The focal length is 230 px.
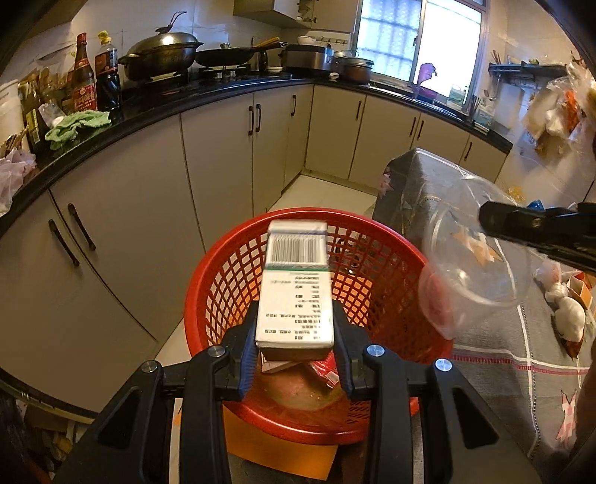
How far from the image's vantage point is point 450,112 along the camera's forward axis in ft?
3.960

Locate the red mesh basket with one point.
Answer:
[224, 283]

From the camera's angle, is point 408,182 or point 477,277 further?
point 408,182

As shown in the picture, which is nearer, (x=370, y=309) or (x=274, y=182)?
(x=370, y=309)

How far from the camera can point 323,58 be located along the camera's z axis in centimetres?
111.6

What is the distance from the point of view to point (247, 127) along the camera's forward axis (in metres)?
0.809

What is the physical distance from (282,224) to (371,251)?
13.3cm

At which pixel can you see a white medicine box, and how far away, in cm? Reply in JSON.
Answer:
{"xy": [296, 287], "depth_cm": 10.9}

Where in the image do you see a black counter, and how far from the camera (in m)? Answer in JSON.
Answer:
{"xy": [157, 104], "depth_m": 0.413}

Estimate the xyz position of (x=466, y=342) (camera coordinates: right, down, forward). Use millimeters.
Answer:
(141, 79, 138)

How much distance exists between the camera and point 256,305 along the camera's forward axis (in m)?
0.110

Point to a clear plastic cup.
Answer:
[473, 268]

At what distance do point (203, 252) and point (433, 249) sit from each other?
816 mm

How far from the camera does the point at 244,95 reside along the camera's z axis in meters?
0.691

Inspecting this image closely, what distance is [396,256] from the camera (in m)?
0.210

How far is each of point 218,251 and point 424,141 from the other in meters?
1.530

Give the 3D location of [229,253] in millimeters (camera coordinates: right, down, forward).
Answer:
(-58, 5, 193)

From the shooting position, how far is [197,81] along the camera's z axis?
682 millimetres

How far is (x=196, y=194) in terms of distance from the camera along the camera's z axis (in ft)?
2.266

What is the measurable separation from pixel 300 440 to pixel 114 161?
0.558 m

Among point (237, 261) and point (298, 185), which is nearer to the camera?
point (237, 261)
